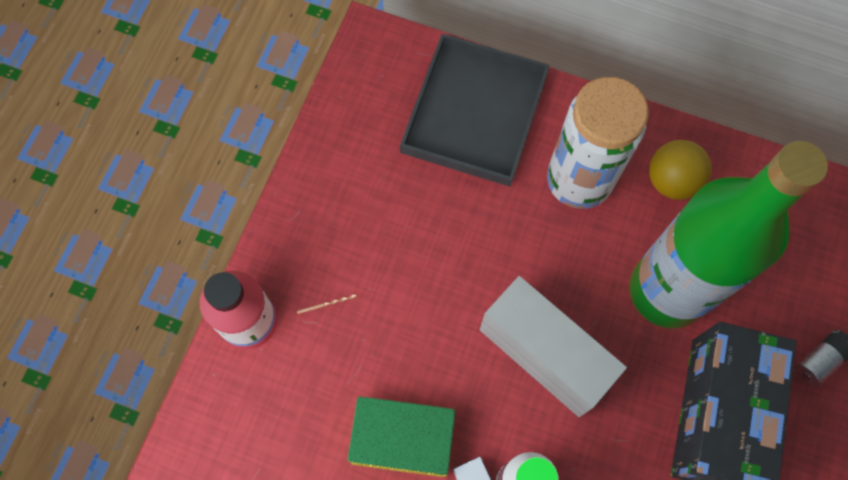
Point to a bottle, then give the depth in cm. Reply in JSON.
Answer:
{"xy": [238, 309], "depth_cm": 71.4}

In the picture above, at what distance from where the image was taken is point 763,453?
697mm

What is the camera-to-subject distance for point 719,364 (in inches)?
28.29

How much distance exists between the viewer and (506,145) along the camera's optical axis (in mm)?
862

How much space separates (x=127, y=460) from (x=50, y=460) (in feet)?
0.459

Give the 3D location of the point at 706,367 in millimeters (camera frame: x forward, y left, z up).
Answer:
(737, -239, -108)

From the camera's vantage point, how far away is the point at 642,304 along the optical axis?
2.607 ft

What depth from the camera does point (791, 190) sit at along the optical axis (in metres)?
0.539

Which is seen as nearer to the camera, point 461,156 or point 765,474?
point 765,474

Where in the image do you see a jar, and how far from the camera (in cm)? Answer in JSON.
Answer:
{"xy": [597, 141], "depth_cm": 70.5}

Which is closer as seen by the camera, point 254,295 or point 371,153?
point 254,295

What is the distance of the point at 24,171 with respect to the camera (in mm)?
1758

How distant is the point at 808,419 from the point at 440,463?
1.106ft

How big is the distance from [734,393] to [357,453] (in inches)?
12.43

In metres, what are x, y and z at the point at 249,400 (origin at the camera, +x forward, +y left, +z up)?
(0.787, 0.158, -0.145)

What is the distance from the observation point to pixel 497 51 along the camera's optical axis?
2.884 ft

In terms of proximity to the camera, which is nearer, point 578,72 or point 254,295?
point 254,295

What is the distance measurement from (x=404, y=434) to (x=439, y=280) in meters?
0.155

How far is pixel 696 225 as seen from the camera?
634 mm
